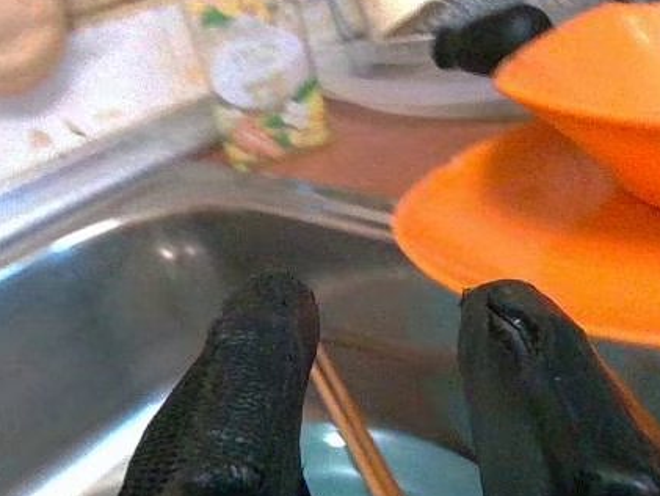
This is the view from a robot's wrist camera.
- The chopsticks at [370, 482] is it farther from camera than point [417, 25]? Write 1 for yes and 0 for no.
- 0
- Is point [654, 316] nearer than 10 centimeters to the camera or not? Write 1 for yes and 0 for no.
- 0
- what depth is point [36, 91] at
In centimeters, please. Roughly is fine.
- Looks like 44 centimeters.
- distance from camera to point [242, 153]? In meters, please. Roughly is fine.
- 0.43 meters, roughly.
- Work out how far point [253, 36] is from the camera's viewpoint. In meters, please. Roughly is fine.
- Close to 0.40 meters.
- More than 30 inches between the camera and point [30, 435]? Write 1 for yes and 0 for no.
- 0
